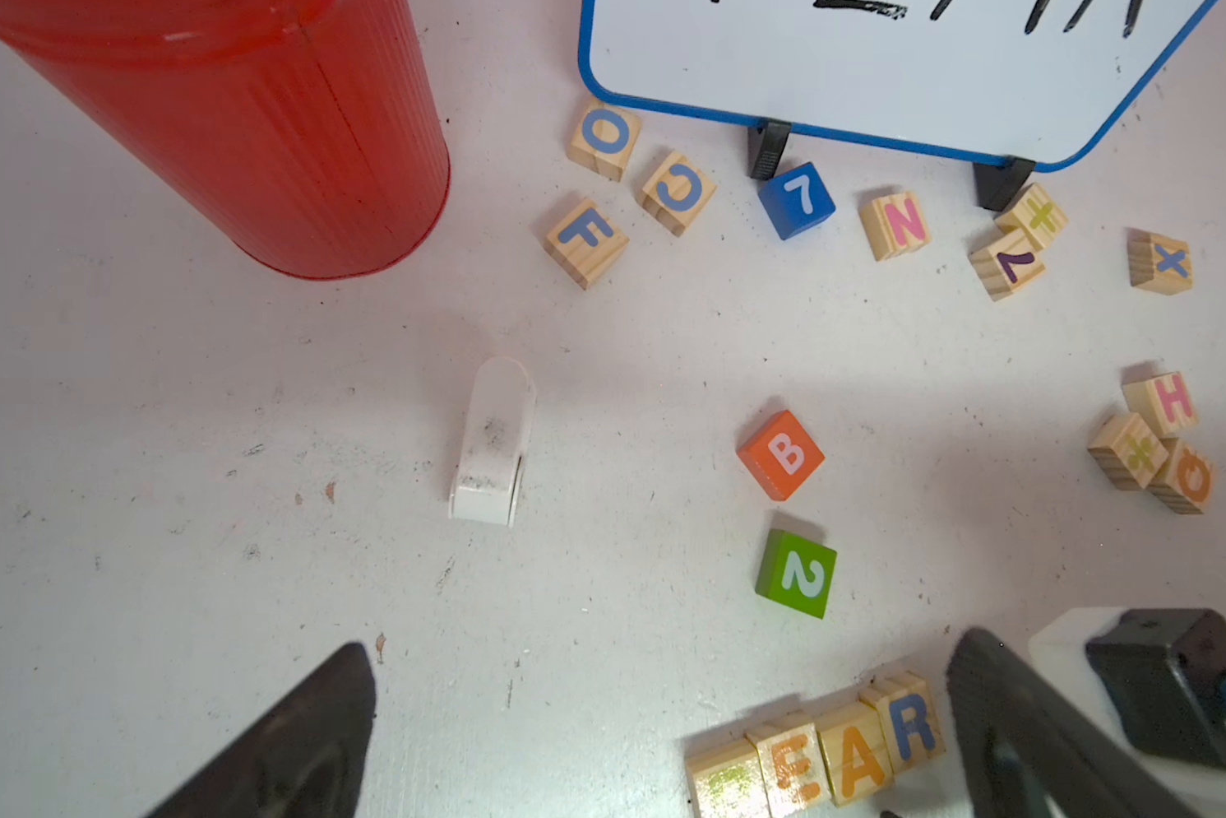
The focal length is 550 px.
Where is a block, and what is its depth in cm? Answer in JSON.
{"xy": [781, 455], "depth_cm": 26.7}
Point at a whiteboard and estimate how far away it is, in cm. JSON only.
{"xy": [913, 64], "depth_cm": 28.0}
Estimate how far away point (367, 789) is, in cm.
21.7
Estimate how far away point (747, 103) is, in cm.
28.8
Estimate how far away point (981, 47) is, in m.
0.277
